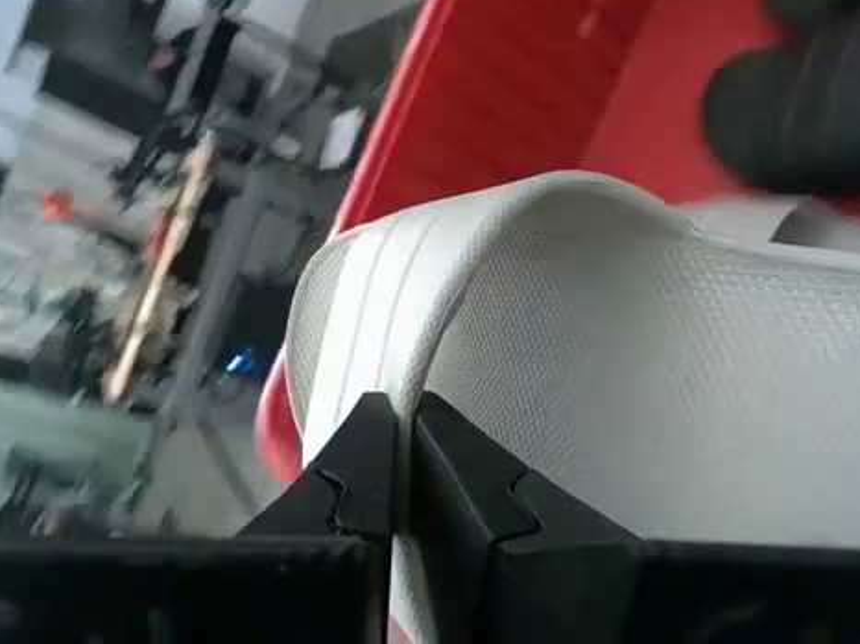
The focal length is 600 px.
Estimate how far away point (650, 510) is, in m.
0.127
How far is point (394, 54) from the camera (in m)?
3.185
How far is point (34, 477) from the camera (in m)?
4.115
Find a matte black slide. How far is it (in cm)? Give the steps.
Position in the image: (816, 106)
Edge pixels: (816, 30), (816, 192)
Size in the image = 192 - 30 = 162 px
Actual size ≈ 9.5 cm
Depth = focal length · actual size / size in the image = 600 · 9.5 / 162 = 35.2 cm
